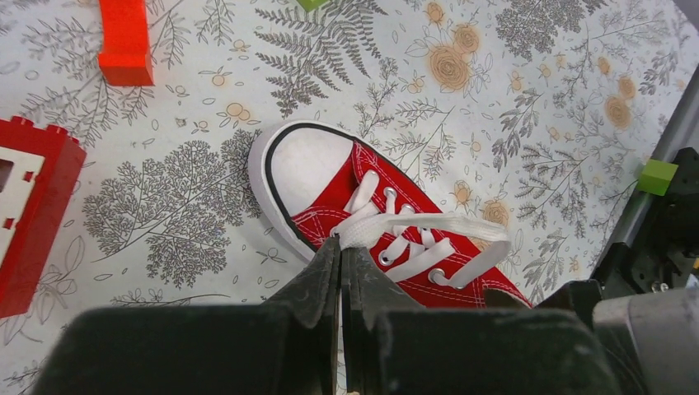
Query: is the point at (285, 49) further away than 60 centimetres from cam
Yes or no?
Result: No
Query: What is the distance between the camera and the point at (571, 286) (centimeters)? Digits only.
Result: 12.8
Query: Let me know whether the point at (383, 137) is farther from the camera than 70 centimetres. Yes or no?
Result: No
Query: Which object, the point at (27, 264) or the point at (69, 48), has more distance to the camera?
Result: point at (69, 48)
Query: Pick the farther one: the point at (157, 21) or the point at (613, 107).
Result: point at (613, 107)
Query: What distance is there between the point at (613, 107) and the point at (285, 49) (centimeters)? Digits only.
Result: 36.5
